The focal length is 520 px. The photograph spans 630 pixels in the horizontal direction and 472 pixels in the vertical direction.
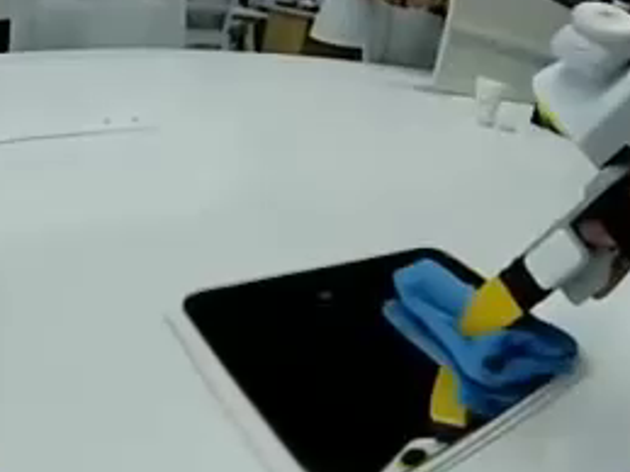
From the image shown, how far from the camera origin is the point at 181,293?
1.033 feet

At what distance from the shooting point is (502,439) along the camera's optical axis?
0.250 meters

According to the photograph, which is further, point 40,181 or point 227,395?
point 40,181

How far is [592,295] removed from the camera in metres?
0.253

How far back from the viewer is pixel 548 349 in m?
0.275

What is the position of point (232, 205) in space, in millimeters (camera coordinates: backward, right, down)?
(-443, -71, -27)

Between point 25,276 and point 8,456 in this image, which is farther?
point 25,276

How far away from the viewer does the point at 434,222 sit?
1.646 ft

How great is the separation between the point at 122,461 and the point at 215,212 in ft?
0.846

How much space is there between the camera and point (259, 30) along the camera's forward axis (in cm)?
414.4

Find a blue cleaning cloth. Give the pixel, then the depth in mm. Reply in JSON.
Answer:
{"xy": [473, 332], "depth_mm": 287}

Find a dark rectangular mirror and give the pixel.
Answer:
(315,361)

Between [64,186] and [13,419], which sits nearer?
[13,419]

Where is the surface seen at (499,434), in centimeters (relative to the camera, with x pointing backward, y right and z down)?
(-25.2, 10.2, 10.5)

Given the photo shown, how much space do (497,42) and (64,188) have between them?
4.321 feet

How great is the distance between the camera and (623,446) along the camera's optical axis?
25.6 cm

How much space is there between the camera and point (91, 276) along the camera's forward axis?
1.021 feet

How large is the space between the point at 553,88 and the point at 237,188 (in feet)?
1.022

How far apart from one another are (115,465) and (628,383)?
34.1 cm
